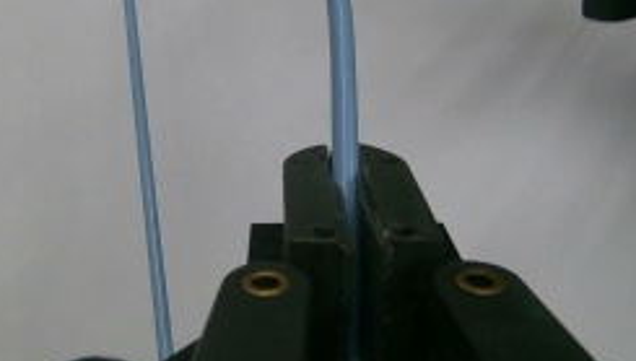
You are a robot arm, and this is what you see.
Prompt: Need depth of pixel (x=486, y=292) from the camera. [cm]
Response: 6.7 centimetres.

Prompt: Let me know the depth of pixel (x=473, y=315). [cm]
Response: 6.3 centimetres.

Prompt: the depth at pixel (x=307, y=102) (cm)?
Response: 28.1 centimetres.

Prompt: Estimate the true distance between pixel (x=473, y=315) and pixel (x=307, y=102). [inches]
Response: 8.9 inches.

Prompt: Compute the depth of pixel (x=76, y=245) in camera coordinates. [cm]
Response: 22.5 centimetres.

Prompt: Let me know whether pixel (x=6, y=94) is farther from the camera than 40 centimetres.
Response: No.

